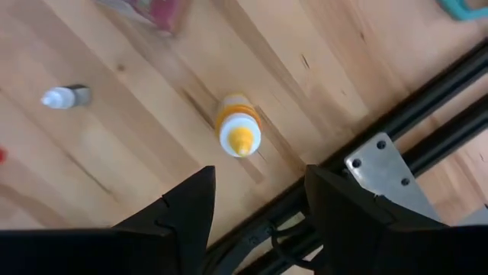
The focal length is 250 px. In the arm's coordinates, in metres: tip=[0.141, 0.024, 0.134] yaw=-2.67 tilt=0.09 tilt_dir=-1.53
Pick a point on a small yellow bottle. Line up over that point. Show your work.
Small yellow bottle: at (238, 124)
Spot straight below the gripper: (257, 146)
Error right in the picture ≈ -0.011 m
Error up in the picture ≈ 0.012 m
Picture right, in the arm's axes = (cos(yaw), sin(yaw)) = (cos(-2.67), sin(-2.67)) = (-0.891, -0.454)
Picture up, in the arm's axes = (-sin(yaw), cos(yaw)) = (0.454, -0.891)
Move = error right × picture right + error up × picture up = -0.011 × (-0.891, -0.454) + 0.012 × (0.454, -0.891) = (0.015, -0.006) m
Target = tip + move = (0.141, 0.024) + (0.015, -0.006) = (0.156, 0.018) m
Length of the move = √(0.015² + (-0.006)²) = 0.016 m
Lined up before the move (within 0.02 m)? 0.016 < 0.02, so yes
